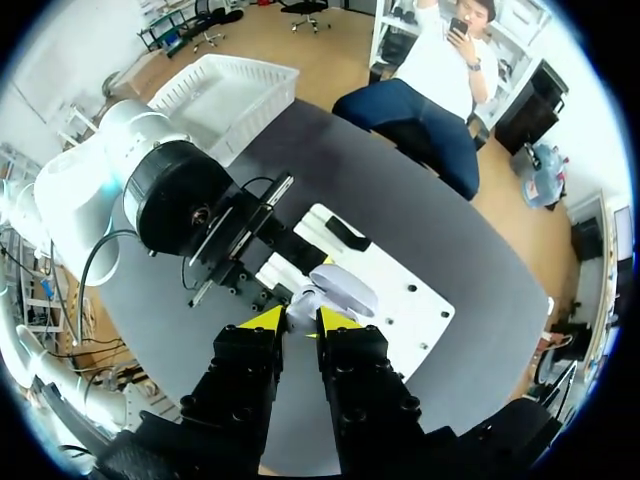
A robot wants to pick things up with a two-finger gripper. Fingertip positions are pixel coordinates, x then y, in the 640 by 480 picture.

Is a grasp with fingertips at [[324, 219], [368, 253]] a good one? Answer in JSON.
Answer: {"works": true}

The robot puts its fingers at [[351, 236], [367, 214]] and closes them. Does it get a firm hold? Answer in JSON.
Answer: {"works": false, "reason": "finger_hits_object"}

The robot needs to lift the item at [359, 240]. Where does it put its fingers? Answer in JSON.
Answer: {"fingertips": [[337, 248], [354, 226]]}

